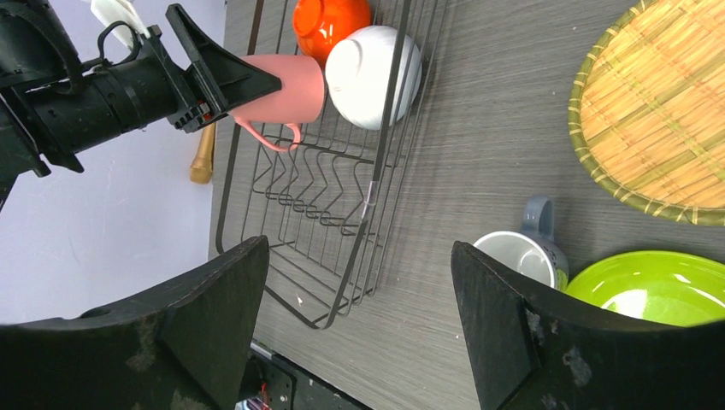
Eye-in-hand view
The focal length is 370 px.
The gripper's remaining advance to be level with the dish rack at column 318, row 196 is 0.27 m.
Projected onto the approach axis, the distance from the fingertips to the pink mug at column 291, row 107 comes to 0.28 m.
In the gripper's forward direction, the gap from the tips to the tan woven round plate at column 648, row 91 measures 0.17 m.
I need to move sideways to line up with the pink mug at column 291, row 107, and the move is 0.08 m to the left.
